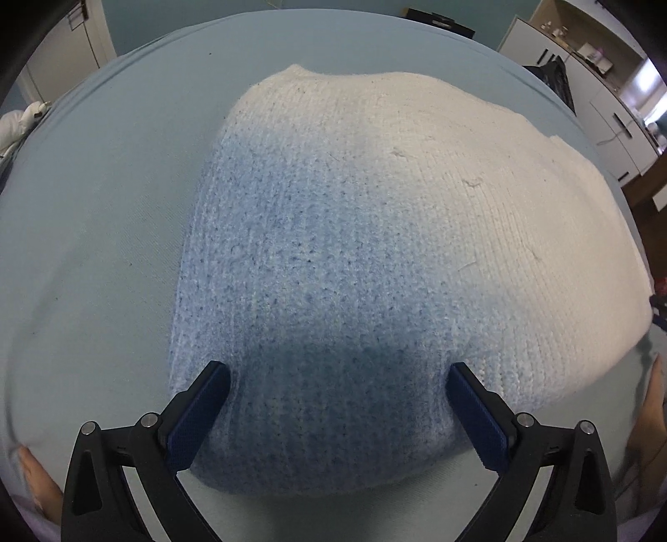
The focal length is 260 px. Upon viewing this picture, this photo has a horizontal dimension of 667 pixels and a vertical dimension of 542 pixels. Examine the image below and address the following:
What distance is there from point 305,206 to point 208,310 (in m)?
0.070

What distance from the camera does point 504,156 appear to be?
0.551 ft

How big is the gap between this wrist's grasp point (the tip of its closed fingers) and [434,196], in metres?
0.108

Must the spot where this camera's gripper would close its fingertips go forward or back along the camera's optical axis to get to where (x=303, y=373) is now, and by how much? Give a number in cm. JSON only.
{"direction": "back", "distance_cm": 2.6}

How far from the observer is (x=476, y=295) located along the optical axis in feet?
0.401

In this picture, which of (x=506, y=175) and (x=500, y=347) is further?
(x=506, y=175)

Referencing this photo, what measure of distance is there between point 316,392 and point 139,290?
10.2 cm

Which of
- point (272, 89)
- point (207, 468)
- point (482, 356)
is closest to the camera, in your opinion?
point (207, 468)

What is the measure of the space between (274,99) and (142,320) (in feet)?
0.569

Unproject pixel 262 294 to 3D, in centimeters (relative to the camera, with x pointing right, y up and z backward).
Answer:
(-3.3, -0.2, -11.3)

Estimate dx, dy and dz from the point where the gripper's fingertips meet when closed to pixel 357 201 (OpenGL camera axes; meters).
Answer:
(0.012, 0.081, -0.001)

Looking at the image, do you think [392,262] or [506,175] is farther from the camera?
[506,175]

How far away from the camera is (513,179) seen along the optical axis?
159mm

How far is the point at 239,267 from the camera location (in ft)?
0.378

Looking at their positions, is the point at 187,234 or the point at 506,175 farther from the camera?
the point at 506,175

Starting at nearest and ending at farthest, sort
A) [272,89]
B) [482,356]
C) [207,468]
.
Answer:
[207,468], [482,356], [272,89]

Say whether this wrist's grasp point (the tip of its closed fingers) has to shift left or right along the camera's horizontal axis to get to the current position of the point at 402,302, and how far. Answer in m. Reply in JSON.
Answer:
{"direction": "right", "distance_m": 0.031}

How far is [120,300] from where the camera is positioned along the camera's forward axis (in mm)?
102

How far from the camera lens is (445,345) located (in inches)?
4.44

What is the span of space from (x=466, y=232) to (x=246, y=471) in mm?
169

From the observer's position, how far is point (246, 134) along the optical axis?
5.40 inches

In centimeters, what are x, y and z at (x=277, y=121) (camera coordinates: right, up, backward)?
(-3.9, 11.2, -14.4)

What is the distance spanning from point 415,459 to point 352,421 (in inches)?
1.55

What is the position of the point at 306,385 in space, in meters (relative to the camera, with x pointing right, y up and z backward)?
(-0.013, -0.041, -0.103)

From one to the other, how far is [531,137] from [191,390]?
0.369 m

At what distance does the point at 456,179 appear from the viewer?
0.479 ft

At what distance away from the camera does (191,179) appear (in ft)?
0.412
